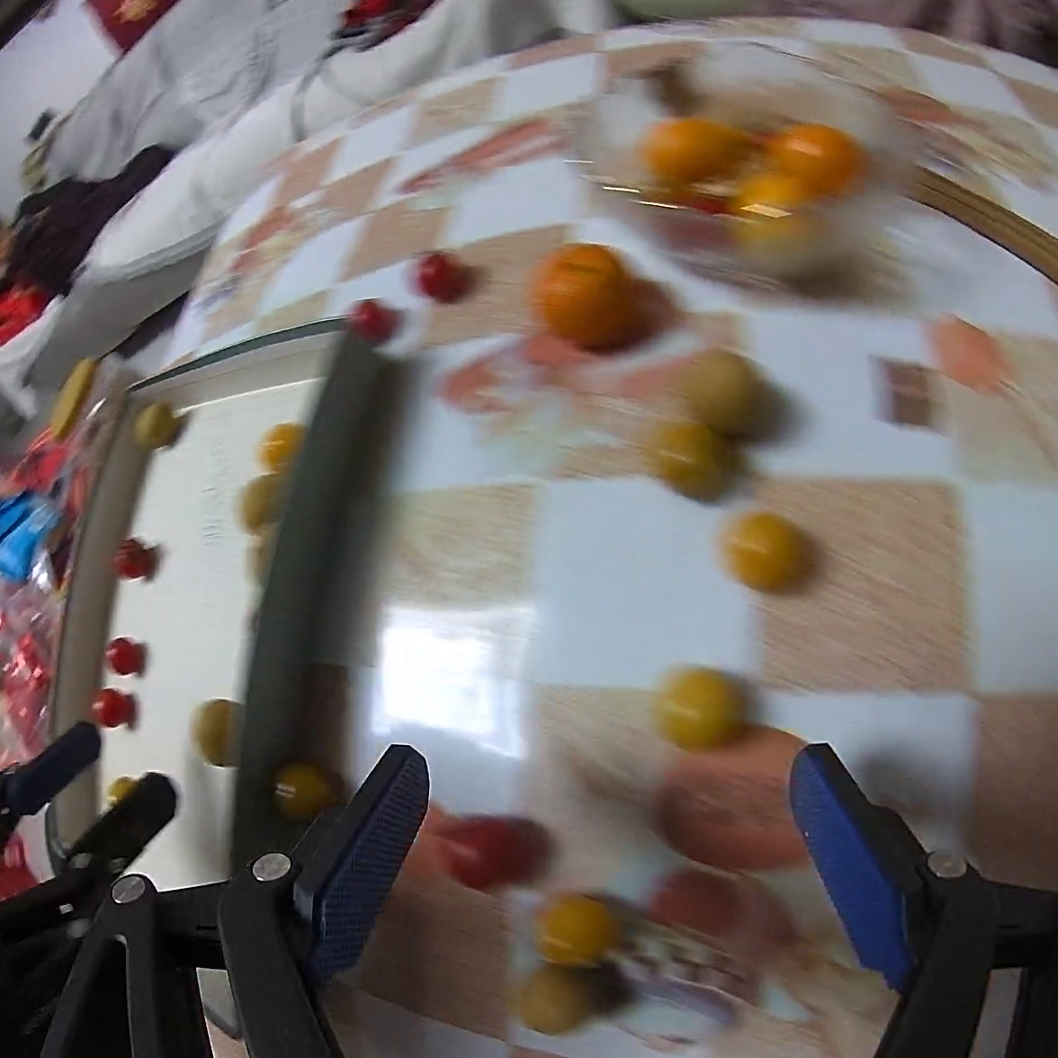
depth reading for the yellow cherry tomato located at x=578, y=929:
13.0 cm.
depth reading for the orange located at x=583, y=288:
15.4 cm.
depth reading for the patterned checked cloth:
12.8 cm.
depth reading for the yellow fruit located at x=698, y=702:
13.3 cm.
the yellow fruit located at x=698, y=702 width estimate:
2.3 cm.
